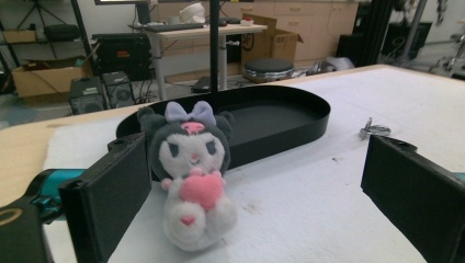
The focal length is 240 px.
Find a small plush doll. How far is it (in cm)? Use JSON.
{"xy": [189, 136], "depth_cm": 18.4}
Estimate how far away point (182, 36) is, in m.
1.33
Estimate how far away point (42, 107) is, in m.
1.94
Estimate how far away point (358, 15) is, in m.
3.31
